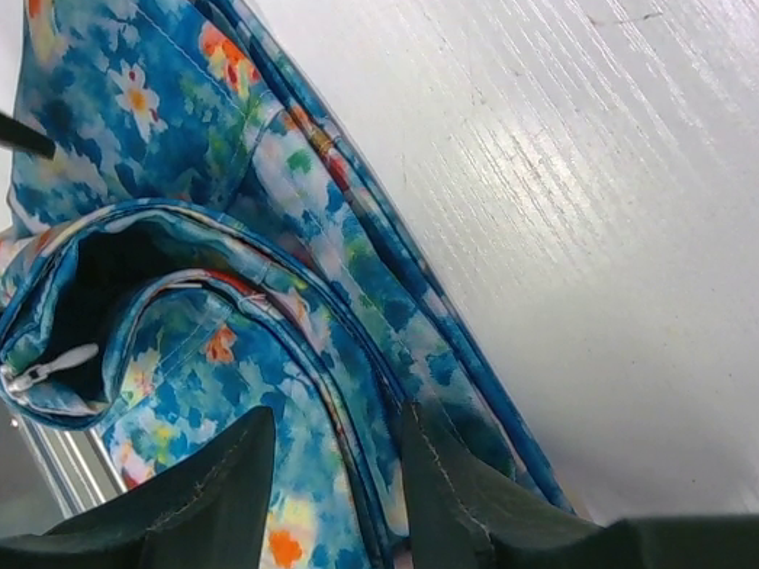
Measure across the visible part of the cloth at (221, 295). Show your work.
Actual size ≈ 11.3 cm
Endpoints: (28, 415), (385, 195)
Size in the image = sqrt((385 - 28)^2 + (415 - 195)^2) = 419 px
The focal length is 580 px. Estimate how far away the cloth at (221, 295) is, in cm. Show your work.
Distance from the camera = focal length * actual size / size in the image = 580 * 11.3 / 419 = 15.6 cm
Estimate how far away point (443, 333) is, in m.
0.14
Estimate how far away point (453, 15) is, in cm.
12.0
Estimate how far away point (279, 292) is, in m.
0.17
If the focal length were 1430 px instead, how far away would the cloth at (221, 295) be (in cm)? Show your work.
Distance from the camera = focal length * actual size / size in the image = 1430 * 11.3 / 419 = 38.6 cm
